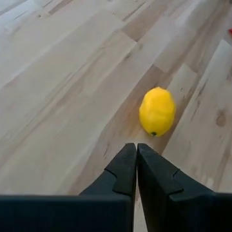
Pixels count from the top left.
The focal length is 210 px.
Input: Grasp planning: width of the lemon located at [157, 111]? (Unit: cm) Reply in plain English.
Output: The real width of the lemon located at [157, 111] is roughly 4.7 centimeters.
